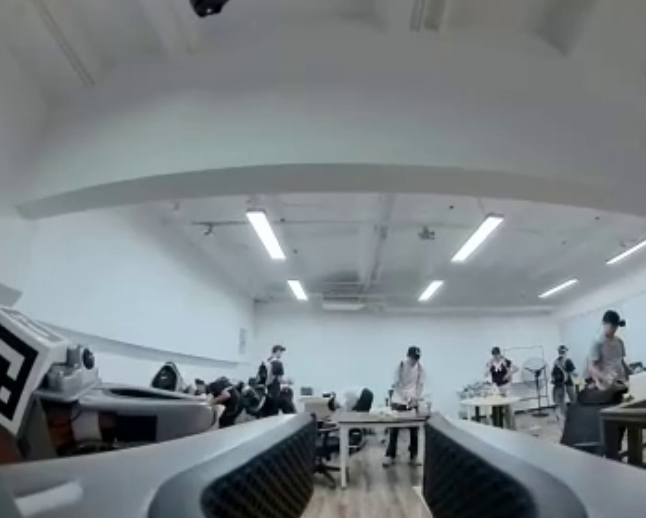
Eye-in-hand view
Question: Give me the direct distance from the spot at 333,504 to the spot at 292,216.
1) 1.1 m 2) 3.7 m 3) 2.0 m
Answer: 2)

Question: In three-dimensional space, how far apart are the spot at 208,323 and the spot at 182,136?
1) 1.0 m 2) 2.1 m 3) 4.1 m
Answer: 3)

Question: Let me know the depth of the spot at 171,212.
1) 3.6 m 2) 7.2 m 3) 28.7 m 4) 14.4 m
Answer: 1)

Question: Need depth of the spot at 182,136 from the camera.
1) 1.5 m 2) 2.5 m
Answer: 1)

